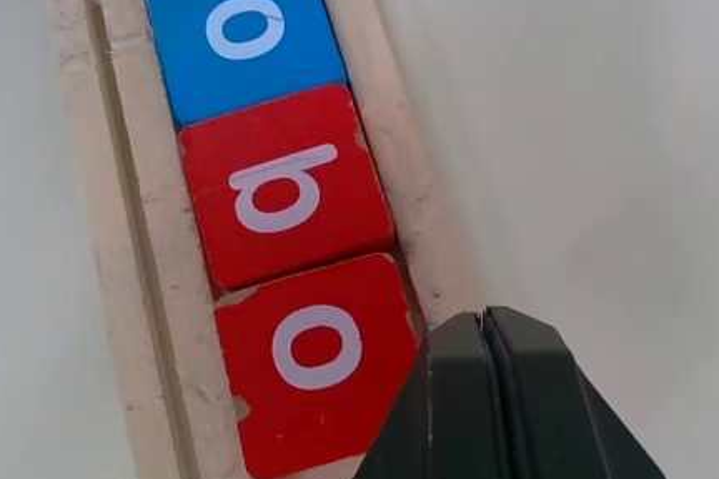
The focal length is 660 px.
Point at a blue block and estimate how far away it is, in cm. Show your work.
Position in the image: (232, 57)
Opposite edges: (158, 56), (325, 11)
Size in pixels = sqrt((325 - 158)^2 + (56 - 11)^2) = 173 px
Physical size ≈ 3.2 cm
Distance from the camera = focal length * physical size / size in pixels = 660 * 3.2 / 173 = 12.2 cm
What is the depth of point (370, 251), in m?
0.108
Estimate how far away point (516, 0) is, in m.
0.132
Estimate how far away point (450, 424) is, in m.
0.068
